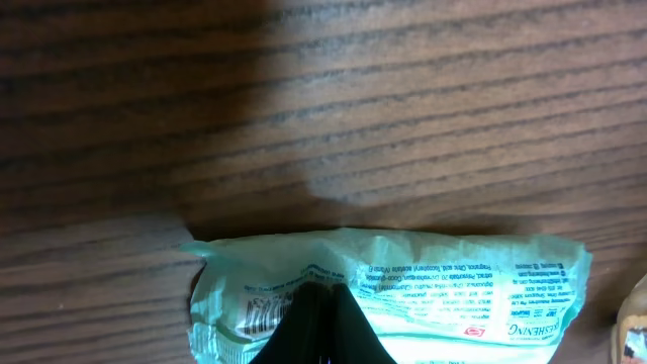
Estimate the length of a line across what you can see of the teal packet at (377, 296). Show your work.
Physical span ≈ 12.2 cm
Opposite edges: (193, 296), (584, 296)
Span in pixels = 584 - 193 = 391 px
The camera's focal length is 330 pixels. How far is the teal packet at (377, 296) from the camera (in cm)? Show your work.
Distance from the camera = focal length × physical span / span in pixels = 330 × 12.2 / 391 = 10.3 cm
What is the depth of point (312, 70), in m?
0.073
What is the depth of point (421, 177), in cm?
9.7
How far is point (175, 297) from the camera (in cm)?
9.5
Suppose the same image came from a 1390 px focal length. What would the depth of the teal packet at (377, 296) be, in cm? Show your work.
Distance from the camera = focal length × physical span / span in pixels = 1390 × 12.2 / 391 = 43.4 cm
